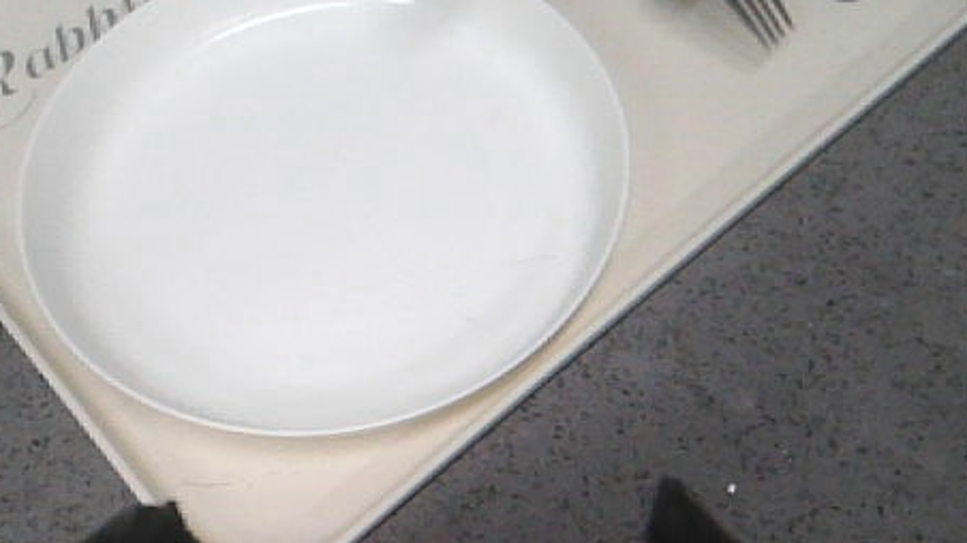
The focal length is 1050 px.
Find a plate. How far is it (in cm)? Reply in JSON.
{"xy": [326, 184], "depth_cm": 33.5}
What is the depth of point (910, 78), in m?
0.342
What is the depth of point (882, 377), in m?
0.292
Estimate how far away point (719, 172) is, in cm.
32.8
